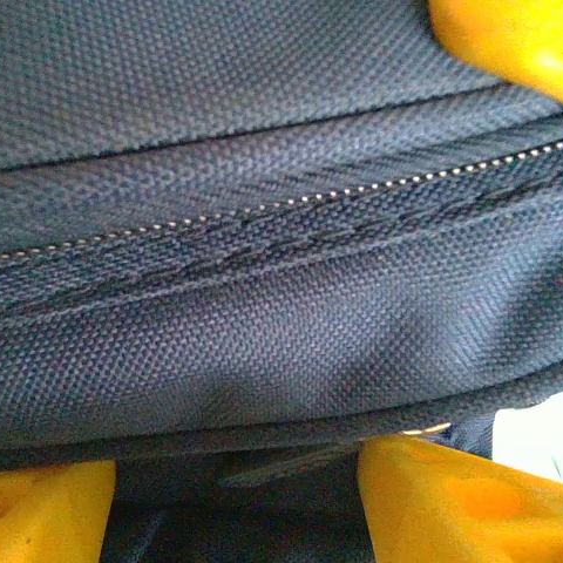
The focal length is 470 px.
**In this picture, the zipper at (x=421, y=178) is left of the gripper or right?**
right

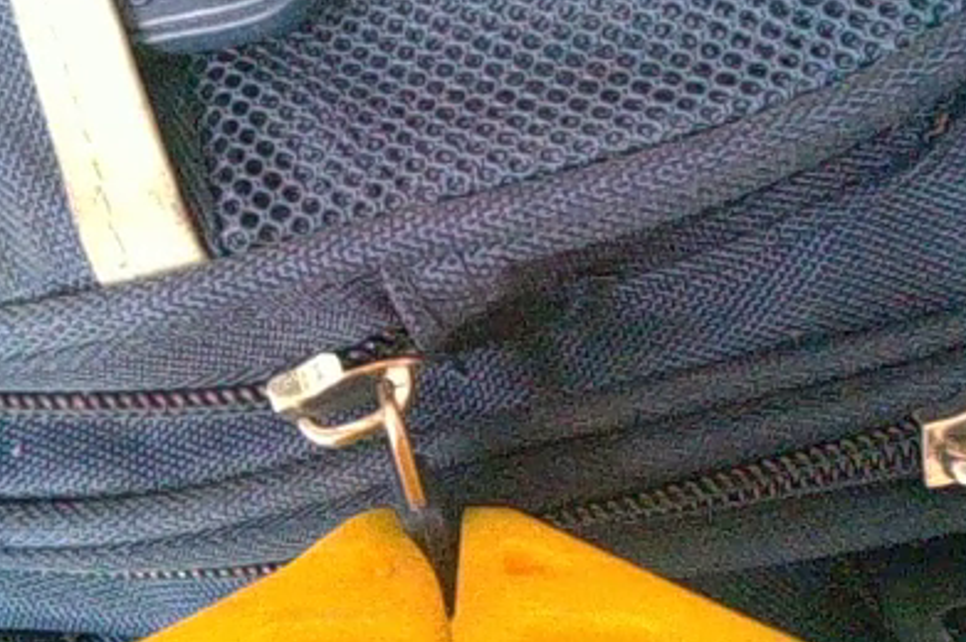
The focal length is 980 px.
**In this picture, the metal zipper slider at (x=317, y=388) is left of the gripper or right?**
left

